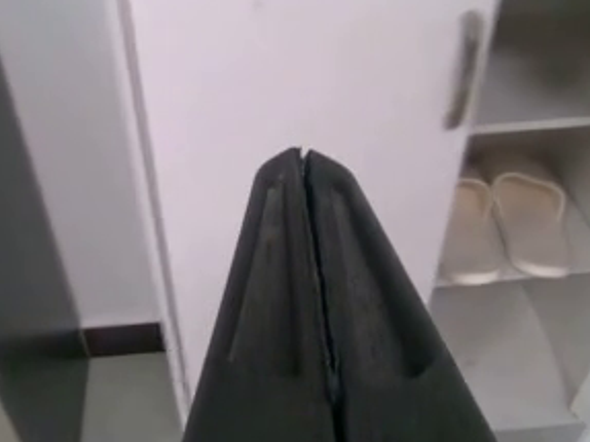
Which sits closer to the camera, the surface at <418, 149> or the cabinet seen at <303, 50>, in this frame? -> the cabinet seen at <303, 50>
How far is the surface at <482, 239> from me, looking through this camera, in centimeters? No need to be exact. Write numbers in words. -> seventy-eight centimetres
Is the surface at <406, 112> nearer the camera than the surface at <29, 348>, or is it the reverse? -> the surface at <406, 112>
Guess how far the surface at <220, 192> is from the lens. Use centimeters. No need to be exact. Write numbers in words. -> fifty-one centimetres
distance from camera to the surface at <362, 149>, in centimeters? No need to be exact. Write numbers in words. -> fifty-one centimetres
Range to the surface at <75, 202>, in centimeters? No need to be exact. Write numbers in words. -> eighty-six centimetres
